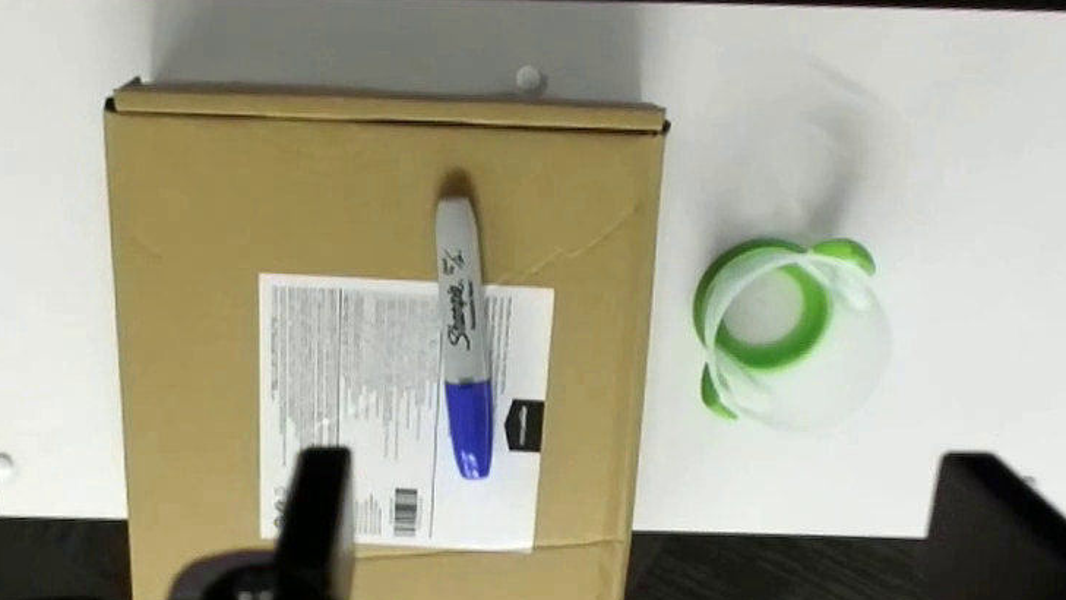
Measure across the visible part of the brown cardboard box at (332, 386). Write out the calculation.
Real size ≈ 25.3 cm
Edge pixels: (120, 374), (643, 404)
Apparent size = √((643 - 120)² + (404 - 374)²) = 524 px
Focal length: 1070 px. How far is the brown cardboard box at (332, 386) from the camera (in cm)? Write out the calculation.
Depth = focal length · real size / apparent size = 1070 · 25.3 / 524 = 51.7 cm
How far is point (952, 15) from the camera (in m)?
0.543
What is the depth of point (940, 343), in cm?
60.1
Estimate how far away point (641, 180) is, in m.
0.487
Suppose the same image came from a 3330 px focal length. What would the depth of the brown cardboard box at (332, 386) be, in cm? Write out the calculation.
Depth = focal length · real size / apparent size = 3330 · 25.3 / 524 = 160.8 cm
